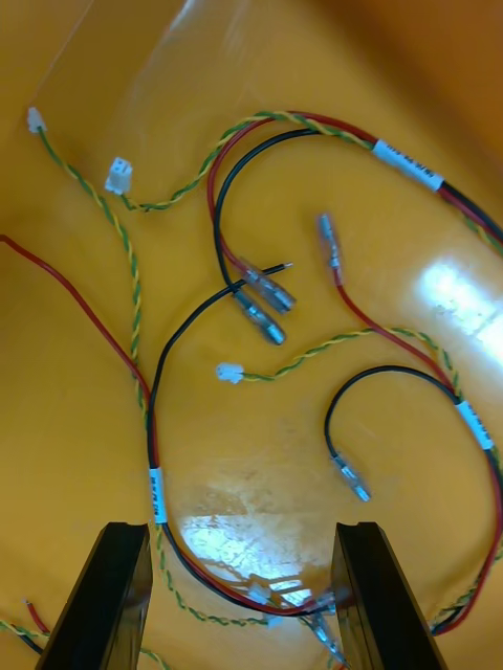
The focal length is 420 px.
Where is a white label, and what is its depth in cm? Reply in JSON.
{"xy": [381, 150], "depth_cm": 11.9}
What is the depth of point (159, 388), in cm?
14.4
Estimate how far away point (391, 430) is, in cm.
15.1
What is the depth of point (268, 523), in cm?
16.3
